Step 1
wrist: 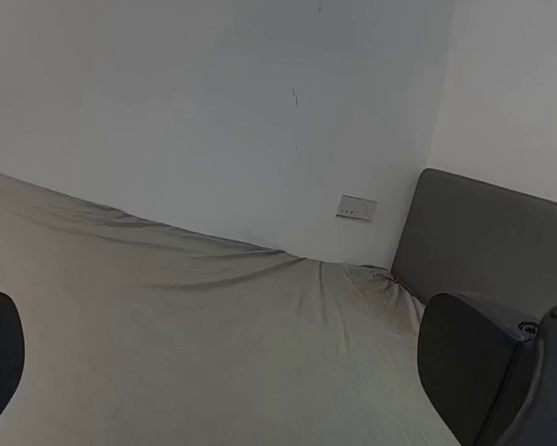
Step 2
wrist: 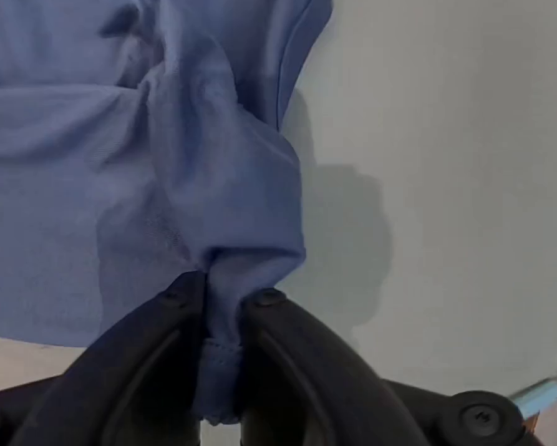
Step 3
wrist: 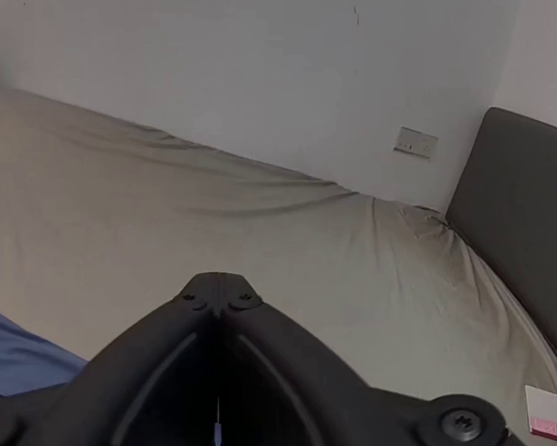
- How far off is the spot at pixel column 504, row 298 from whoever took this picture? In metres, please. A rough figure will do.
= 0.9
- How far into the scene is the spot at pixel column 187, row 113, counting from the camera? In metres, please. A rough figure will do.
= 1.3
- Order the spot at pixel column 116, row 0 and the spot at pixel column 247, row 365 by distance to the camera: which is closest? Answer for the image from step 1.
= spot at pixel column 247, row 365
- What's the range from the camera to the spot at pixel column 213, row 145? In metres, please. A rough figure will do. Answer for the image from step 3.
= 1.3
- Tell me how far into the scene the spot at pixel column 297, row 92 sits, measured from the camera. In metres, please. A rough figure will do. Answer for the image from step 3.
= 1.2
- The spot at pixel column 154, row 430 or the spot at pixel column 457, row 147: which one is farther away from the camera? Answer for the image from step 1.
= spot at pixel column 457, row 147
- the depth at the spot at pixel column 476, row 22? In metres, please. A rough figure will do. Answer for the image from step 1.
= 1.2
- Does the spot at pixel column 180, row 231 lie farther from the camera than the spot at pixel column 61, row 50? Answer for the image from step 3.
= nope
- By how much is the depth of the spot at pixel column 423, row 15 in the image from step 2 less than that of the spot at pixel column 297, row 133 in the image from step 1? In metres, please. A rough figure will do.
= 1.2
